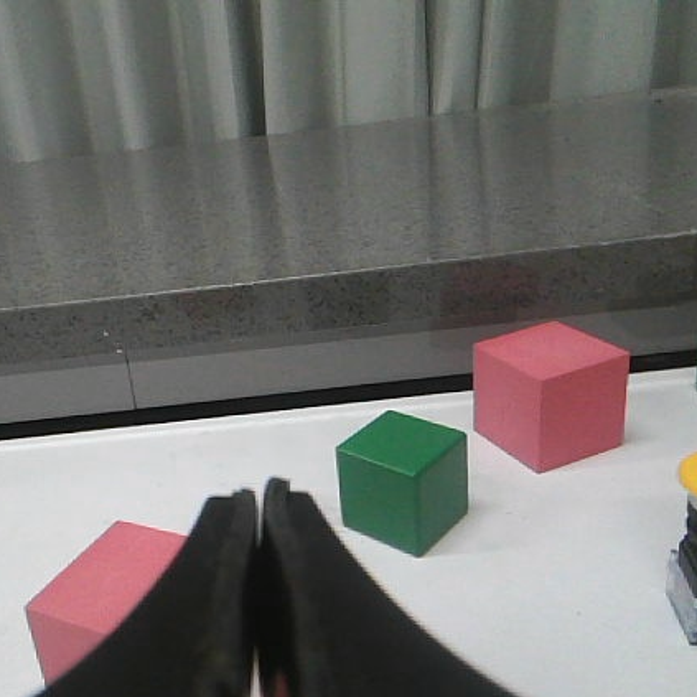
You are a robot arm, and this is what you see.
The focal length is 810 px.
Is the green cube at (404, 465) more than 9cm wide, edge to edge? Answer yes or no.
no
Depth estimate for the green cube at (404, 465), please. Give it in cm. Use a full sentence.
The green cube at (404, 465) has a depth from the camera of 39.3cm.
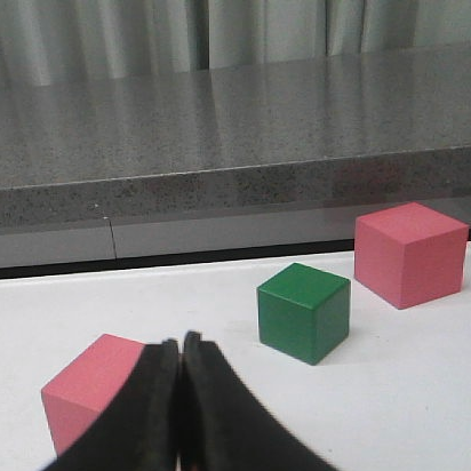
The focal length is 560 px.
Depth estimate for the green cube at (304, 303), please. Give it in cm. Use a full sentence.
The green cube at (304, 303) has a depth from the camera of 38.6cm.
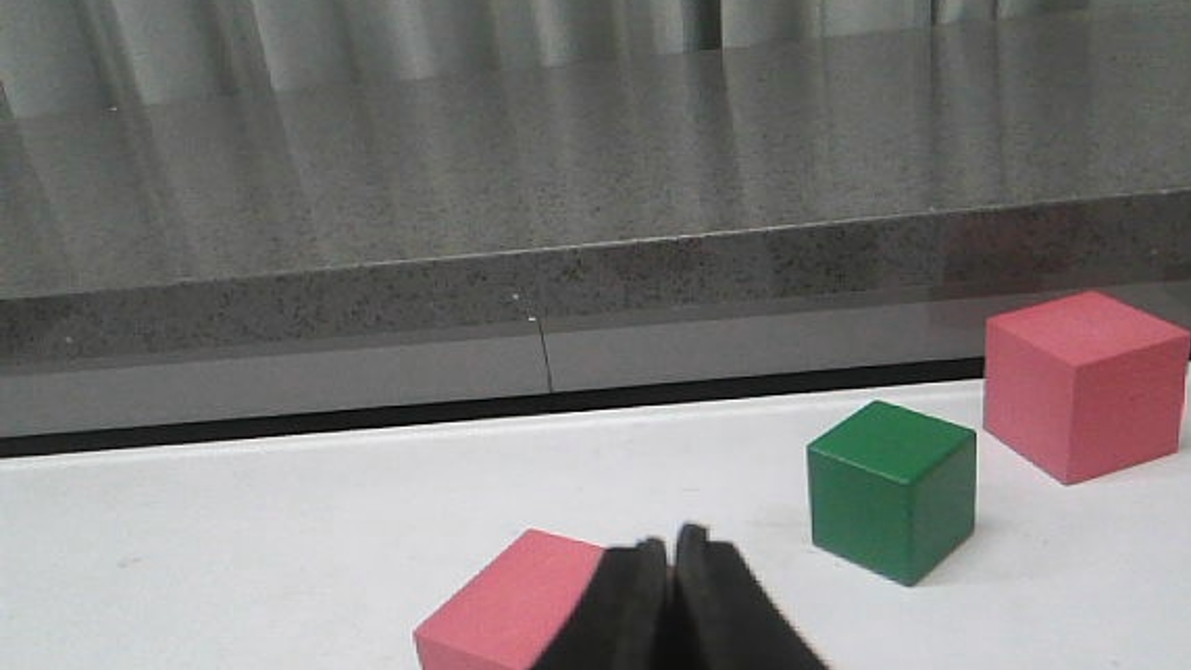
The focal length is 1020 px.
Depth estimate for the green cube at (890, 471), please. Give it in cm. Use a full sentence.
The green cube at (890, 471) has a depth from the camera of 38.8cm.
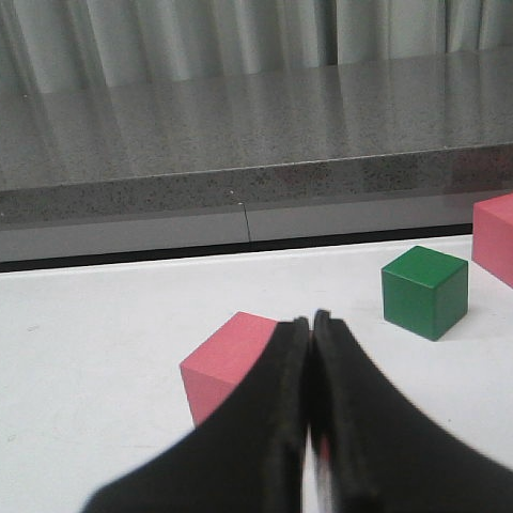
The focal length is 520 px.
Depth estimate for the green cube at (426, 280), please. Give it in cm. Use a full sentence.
The green cube at (426, 280) has a depth from the camera of 38.9cm.
